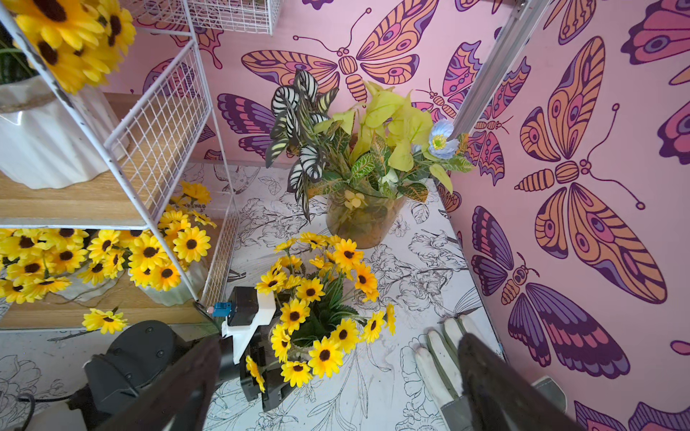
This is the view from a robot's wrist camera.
Question: Who's closer to the camera, the spot at [65, 100] or the light glove located at [440, 354]?
A. the spot at [65, 100] B. the light glove located at [440, 354]
Answer: A. the spot at [65, 100]

Question: Work out how far the spot at [291, 41] is from the camera's viewpoint.
A. 460 millimeters B. 322 millimeters C. 657 millimeters D. 225 millimeters
Answer: A. 460 millimeters

Question: What's the as-the-crow-flies distance from the spot at [520, 302] to the spot at [513, 325]?
A. 66 millimeters B. 46 millimeters
Answer: B. 46 millimeters

Question: Please report the distance between the lens and the spot at [170, 185].
A. 386 millimeters B. 151 millimeters C. 241 millimeters D. 618 millimeters
Answer: C. 241 millimeters

